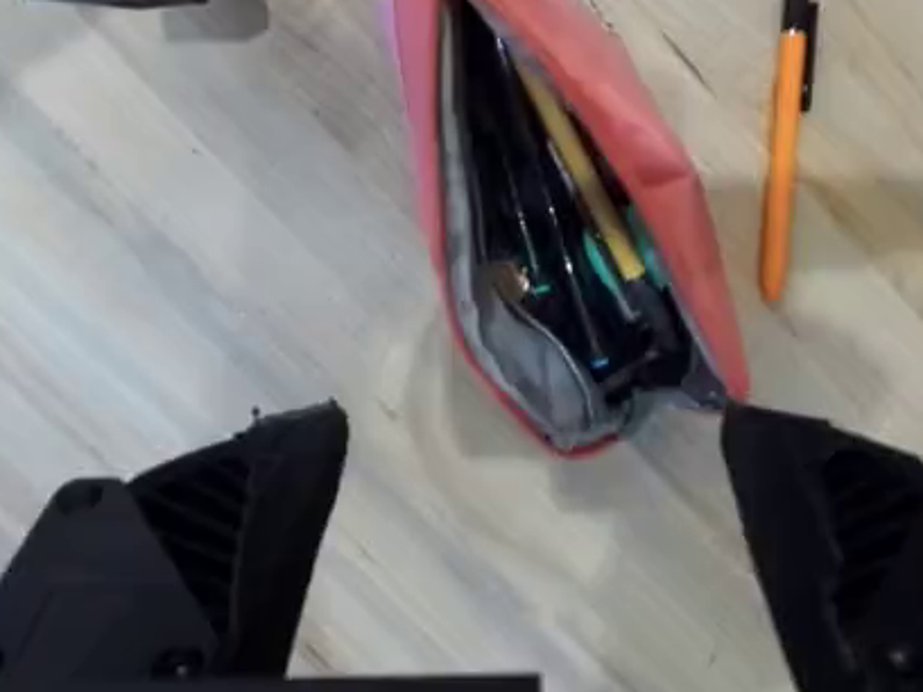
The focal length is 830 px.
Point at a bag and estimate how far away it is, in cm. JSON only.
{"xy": [559, 191], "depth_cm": 34.2}
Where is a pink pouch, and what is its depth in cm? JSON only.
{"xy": [535, 12], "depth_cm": 28.4}
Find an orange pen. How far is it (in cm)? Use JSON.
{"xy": [777, 238], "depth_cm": 36.2}
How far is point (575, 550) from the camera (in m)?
0.409
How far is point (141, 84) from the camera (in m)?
0.381
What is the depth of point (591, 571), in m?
0.411
